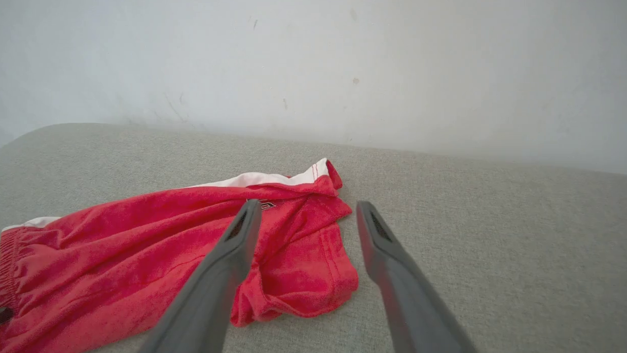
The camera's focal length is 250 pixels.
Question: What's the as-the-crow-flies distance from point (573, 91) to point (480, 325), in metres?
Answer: Roughly 0.345 metres.

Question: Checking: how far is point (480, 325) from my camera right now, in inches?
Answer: Roughly 6.6 inches from the viewpoint.

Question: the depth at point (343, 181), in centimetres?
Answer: Maybe 28.6 centimetres.

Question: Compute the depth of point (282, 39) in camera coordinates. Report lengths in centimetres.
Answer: Depth: 37.2 centimetres.

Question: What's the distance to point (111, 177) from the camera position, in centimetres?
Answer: Its depth is about 31.5 centimetres.

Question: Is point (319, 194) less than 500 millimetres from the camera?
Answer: Yes.

